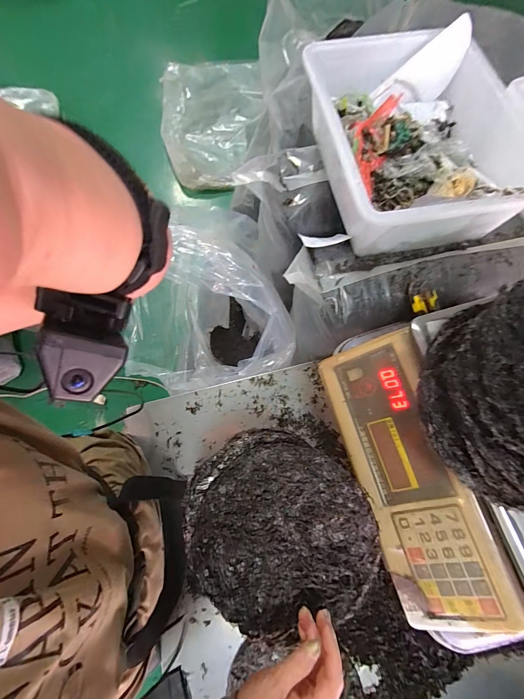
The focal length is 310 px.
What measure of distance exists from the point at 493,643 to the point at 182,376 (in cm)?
64.2

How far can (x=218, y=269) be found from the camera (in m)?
0.62

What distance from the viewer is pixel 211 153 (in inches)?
62.71

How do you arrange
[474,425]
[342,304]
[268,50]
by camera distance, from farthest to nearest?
[268,50] > [342,304] > [474,425]

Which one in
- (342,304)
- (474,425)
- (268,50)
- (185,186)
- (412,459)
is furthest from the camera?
(185,186)

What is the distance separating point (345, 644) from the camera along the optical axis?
44.8 cm

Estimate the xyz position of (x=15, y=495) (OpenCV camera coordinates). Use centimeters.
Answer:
(-14.5, 8.7, 17.5)

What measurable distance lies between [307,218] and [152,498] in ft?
1.72

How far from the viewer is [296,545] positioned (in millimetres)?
332

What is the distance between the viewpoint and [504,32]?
3.606 feet

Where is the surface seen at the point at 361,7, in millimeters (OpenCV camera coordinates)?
(354, -1209, 1181)

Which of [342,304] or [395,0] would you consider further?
[395,0]

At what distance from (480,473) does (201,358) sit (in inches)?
30.49

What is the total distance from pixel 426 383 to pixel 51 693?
35.3 centimetres

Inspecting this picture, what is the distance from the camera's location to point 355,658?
445 millimetres

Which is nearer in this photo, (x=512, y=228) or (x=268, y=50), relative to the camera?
(x=512, y=228)

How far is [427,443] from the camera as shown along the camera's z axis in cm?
34.6

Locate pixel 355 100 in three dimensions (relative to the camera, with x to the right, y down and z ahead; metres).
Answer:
(0.168, -0.442, 0.585)

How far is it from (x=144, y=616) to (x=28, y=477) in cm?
25.7

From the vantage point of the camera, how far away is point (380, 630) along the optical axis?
455 mm

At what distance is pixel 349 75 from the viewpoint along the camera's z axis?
0.56 metres

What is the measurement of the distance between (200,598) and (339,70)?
901mm

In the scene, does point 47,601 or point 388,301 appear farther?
point 388,301
